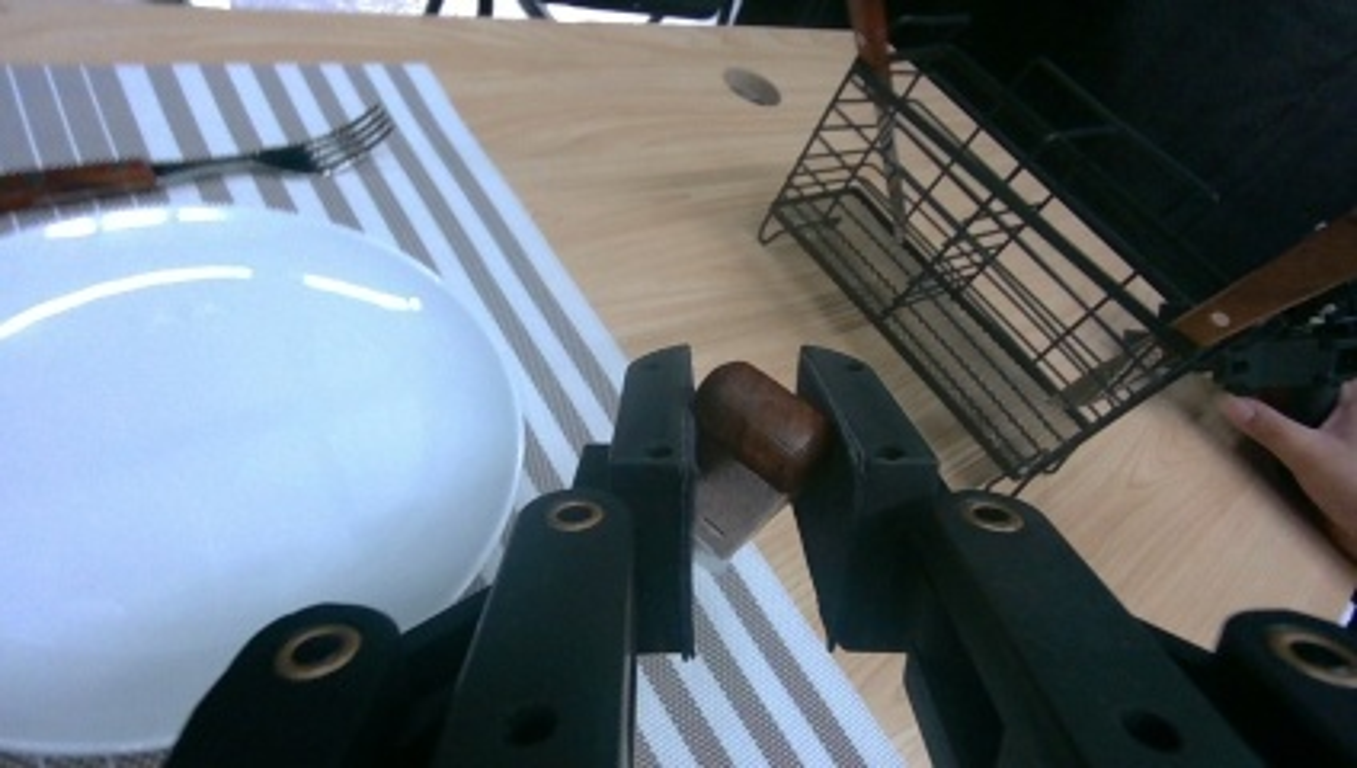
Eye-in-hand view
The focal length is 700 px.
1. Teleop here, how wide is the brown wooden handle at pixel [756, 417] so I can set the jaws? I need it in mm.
11 millimeters
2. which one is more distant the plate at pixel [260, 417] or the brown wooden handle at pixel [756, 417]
The plate
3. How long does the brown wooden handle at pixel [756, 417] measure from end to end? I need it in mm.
18 millimeters
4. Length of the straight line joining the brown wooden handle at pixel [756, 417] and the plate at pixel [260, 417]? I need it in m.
0.223 meters
